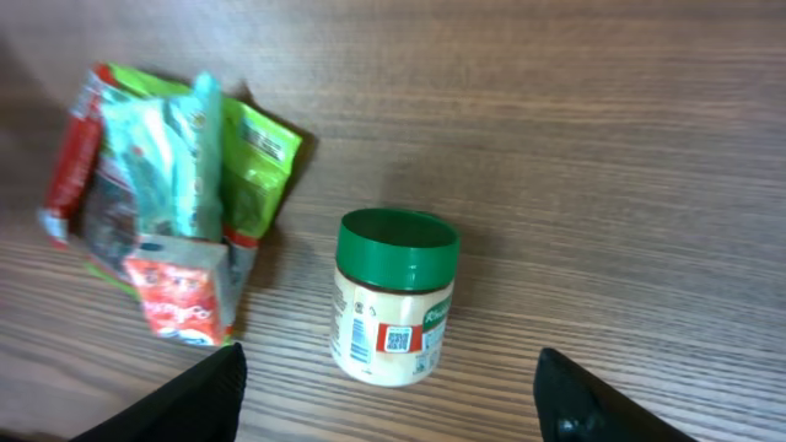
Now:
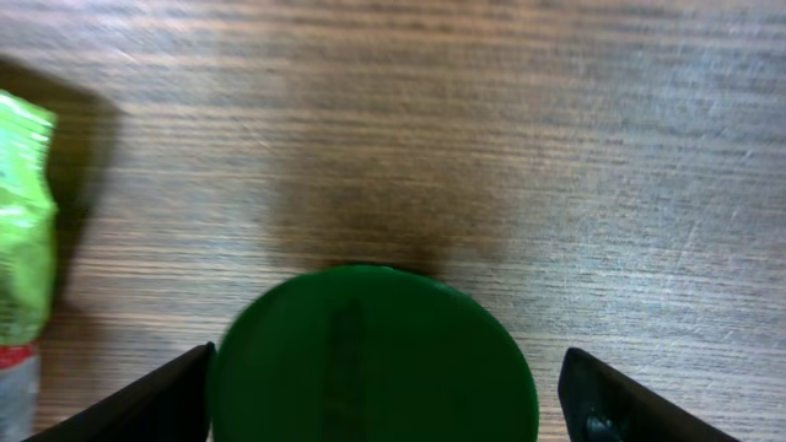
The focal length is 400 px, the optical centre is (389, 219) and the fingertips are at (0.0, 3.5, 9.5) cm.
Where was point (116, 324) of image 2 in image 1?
[292, 237]
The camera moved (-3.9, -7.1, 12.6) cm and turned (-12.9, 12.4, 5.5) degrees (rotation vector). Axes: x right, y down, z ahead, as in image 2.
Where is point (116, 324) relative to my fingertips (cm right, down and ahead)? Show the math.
Same point in image 1: (292, 237)
Lens distortion: small
Without the rotation = (292, 237) rotated by (12.9, -12.4, -5.5) degrees = (189, 158)
Disparity in y = 158 - 324 = -166 px
Pixels from centre = 158 - 219 = -61 px
Depth = (focal length * move down - pixels from centre * move ahead) / disparity = (400 * (-7.1) - (-61) * 12.6) / (-166) = (-2840 - (-768.6)) / (-166) = -2071.4 / (-166) = 12.5 cm
Right of the camera: about -8.7 cm
Down from the camera: about 3.3 cm
Offset = (right, down, depth) - fingertips = (-8.7, 3.3, 12.5) - (0.0, 3.5, 9.5) = (-8.7, -0.2, 3.0) cm
Between the fingers? no
